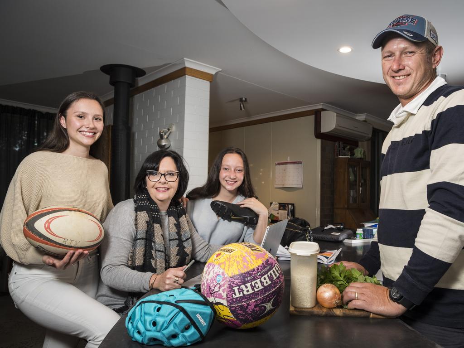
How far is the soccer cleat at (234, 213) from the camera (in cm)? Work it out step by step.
Edge pixels: (210, 207), (258, 219)
Physical size: about 31.5 cm
Size in pixels = sqrt((258 - 210)^2 + (219 - 207)^2) = 49 px
Focal length: about 340 px
Depth = focal length * physical size / size in pixels = 340 * 31.5 / 49 = 218.6 cm
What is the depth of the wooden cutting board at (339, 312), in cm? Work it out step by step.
Edge pixels: (289, 312), (388, 317)
Physical size: about 29.0 cm
Size in pixels = sqrt((388 - 289)^2 + (317 - 312)^2) = 99 px
Depth = focal length * physical size / size in pixels = 340 * 29.0 / 99 = 99.6 cm
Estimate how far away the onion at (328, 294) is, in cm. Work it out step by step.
Edge pixels: (328, 283), (328, 308)
Physical size: about 7.6 cm
Size in pixels = 308 - 283 = 25 px
Depth = focal length * physical size / size in pixels = 340 * 7.6 / 25 = 103.4 cm
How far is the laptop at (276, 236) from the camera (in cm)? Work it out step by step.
Edge pixels: (287, 219), (273, 256)
Physical size: about 20.3 cm
Size in pixels = sqrt((287 - 273)^2 + (256 - 219)^2) = 40 px
Depth = focal length * physical size / size in pixels = 340 * 20.3 / 40 = 172.6 cm
